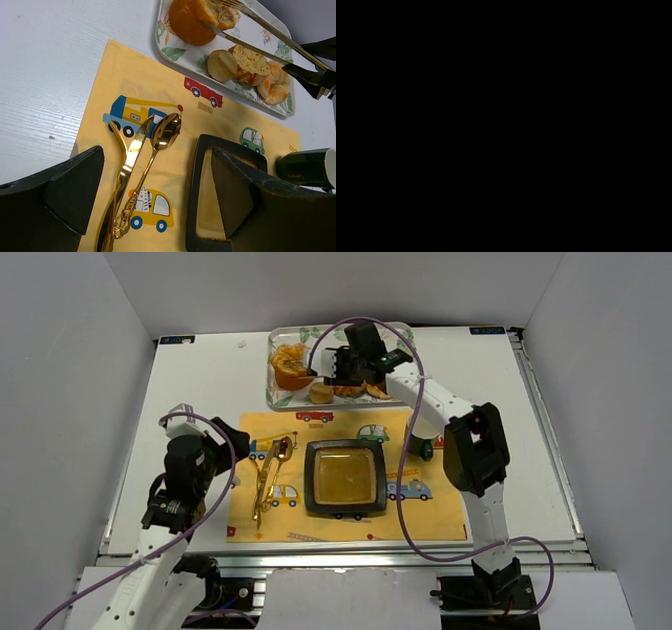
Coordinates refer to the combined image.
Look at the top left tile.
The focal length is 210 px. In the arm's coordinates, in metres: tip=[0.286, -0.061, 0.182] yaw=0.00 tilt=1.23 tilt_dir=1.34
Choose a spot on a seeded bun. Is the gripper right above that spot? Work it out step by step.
Seeded bun: pixel (192, 18)
Where the gripper would land: (95, 167)
Error right in the picture ≈ 0.131 m
Error up in the picture ≈ 0.269 m
Picture right, in the arm's axes = (cos(yaw), sin(yaw)) = (cos(0.00), sin(0.00)) = (1.000, 0.000)
Picture up, in the arm's axes = (-sin(yaw), cos(yaw)) = (0.000, 1.000)
Move = error right × picture right + error up × picture up = 0.131 × (1.000, 0.000) + 0.269 × (0.000, 1.000) = (0.131, 0.269) m
Goal = tip + move = (0.286, -0.061) + (0.131, 0.269) = (0.417, 0.208) m
Length of the move = √(0.131² + 0.269²) = 0.299 m
Lined up (within 0.02 m)? 0.299 ≥ 0.02, so no
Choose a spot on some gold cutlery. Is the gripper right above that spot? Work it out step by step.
Gold cutlery: pixel (164, 131)
Where the gripper would land: (95, 167)
Error right in the picture ≈ 0.095 m
Error up in the picture ≈ 0.060 m
Picture right, in the arm's axes = (cos(yaw), sin(yaw)) = (cos(0.00), sin(0.00)) = (1.000, 0.000)
Picture up, in the arm's axes = (-sin(yaw), cos(yaw)) = (0.000, 1.000)
Move = error right × picture right + error up × picture up = 0.095 × (1.000, 0.000) + 0.060 × (0.000, 1.000) = (0.095, 0.060) m
Goal = tip + move = (0.286, -0.061) + (0.095, 0.060) = (0.381, -0.001) m
Length of the move = √(0.095² + 0.060²) = 0.112 m
Lined up (within 0.02 m)? 0.112 ≥ 0.02, so no
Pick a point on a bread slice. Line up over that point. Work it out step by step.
Bread slice: pixel (252, 59)
Where the gripper would land: (95, 167)
Error right in the picture ≈ 0.306 m
Error up in the picture ≈ 0.249 m
Picture right, in the arm's axes = (cos(yaw), sin(yaw)) = (cos(0.00), sin(0.00)) = (1.000, 0.000)
Picture up, in the arm's axes = (-sin(yaw), cos(yaw)) = (0.000, 1.000)
Move = error right × picture right + error up × picture up = 0.306 × (1.000, 0.000) + 0.249 × (0.000, 1.000) = (0.306, 0.249) m
Goal = tip + move = (0.286, -0.061) + (0.306, 0.249) = (0.592, 0.188) m
Length of the move = √(0.306² + 0.249²) = 0.395 m
Lined up already (within 0.02 m)? 0.395 ≥ 0.02, so no
